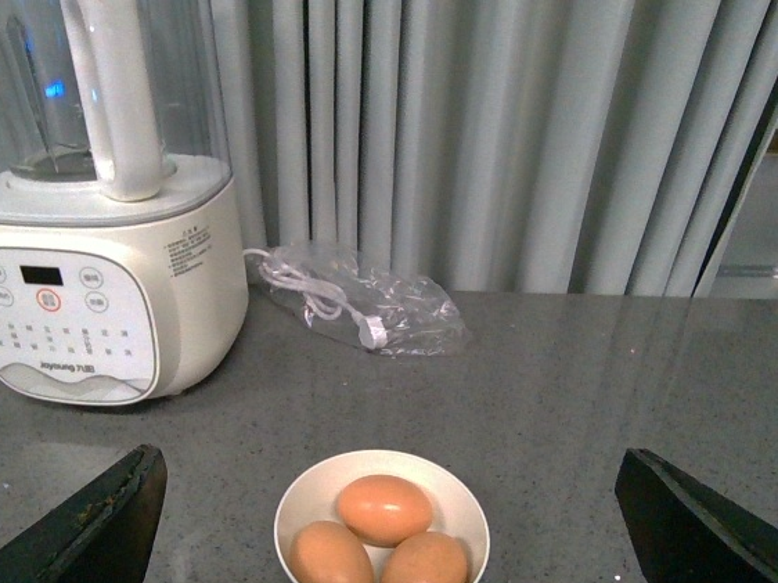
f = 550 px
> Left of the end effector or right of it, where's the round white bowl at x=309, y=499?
Left.
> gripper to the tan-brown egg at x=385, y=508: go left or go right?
Right.
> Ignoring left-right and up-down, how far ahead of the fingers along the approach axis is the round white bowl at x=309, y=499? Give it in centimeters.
Roughly 16.7 centimeters.
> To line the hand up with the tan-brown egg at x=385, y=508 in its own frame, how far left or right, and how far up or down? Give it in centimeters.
2.0 centimeters right and 17.6 centimeters down.
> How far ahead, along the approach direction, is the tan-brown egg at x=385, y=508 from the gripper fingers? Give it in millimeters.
Roughly 153 millimeters.
